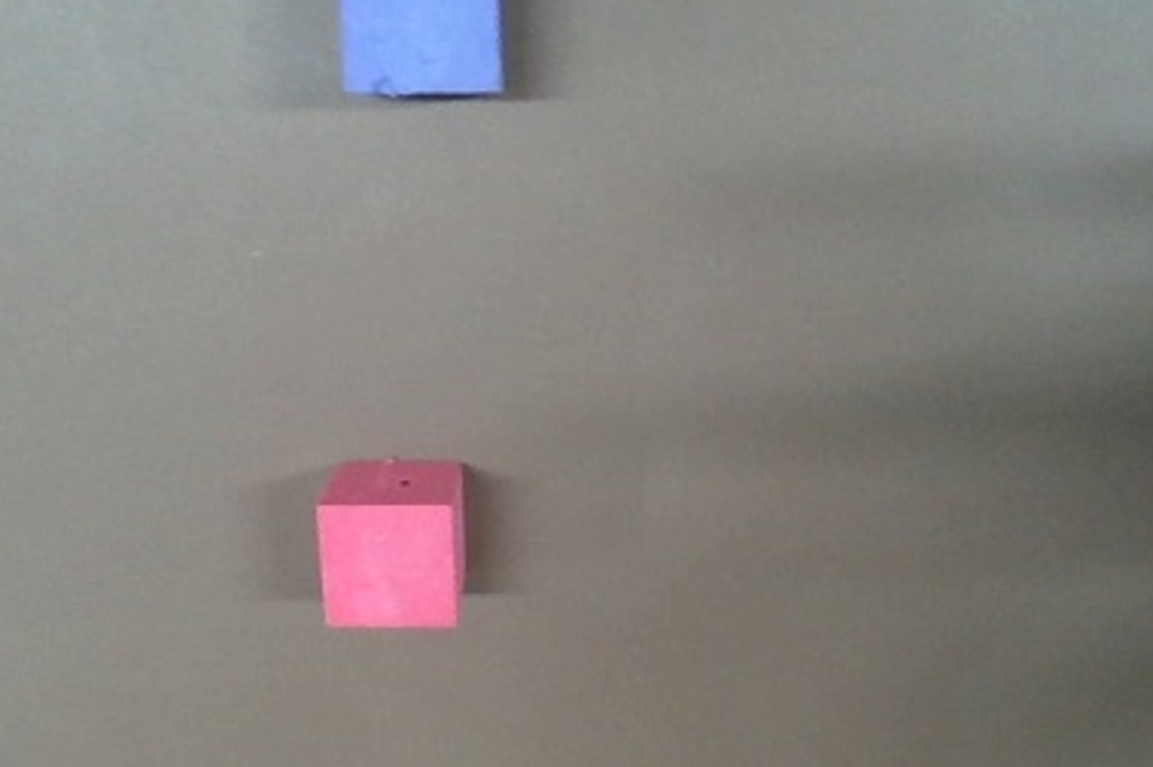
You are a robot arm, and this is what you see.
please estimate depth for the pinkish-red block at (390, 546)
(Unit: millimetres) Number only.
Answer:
521
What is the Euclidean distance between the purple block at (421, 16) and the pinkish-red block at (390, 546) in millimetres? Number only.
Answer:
221
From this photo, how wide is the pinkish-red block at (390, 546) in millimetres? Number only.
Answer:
66
